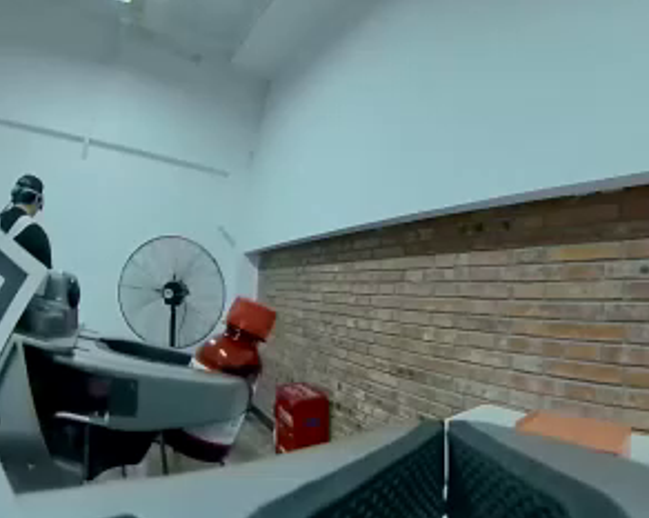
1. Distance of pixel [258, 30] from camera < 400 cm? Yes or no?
Yes.
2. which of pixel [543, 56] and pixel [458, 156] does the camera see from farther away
pixel [458, 156]
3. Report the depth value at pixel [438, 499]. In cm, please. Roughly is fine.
10
